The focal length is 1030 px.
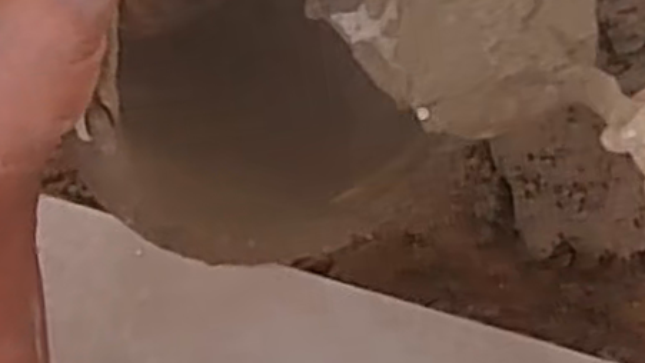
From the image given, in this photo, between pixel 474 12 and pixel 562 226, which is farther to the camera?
pixel 562 226

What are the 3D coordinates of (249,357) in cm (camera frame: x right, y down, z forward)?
(-4.4, 10.7, 62.8)

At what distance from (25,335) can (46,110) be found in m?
0.086

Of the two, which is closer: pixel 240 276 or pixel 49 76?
pixel 49 76

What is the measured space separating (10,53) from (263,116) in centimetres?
30.9

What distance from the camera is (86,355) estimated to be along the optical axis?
64.3 centimetres

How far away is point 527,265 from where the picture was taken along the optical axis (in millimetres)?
652

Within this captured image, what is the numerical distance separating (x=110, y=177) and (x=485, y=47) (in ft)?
0.543

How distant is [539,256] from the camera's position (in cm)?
63.3

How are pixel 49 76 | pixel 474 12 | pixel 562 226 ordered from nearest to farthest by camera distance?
pixel 49 76 < pixel 474 12 < pixel 562 226

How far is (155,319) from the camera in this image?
636 mm

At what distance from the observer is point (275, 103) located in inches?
24.85

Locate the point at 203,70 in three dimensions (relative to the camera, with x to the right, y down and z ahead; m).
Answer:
(-0.071, -0.066, 0.616)

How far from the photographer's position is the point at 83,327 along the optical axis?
0.642m

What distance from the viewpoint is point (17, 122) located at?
1.120 feet

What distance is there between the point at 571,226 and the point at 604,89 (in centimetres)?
20.5

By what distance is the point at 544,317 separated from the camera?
25.78 inches

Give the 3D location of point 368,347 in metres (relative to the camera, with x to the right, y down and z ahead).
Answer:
(0.027, 0.099, 0.616)

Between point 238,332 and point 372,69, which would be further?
point 238,332

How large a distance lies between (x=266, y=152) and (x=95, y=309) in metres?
0.144

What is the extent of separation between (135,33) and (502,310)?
0.287m

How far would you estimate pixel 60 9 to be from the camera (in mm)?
332

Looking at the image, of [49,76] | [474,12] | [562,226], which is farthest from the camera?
[562,226]
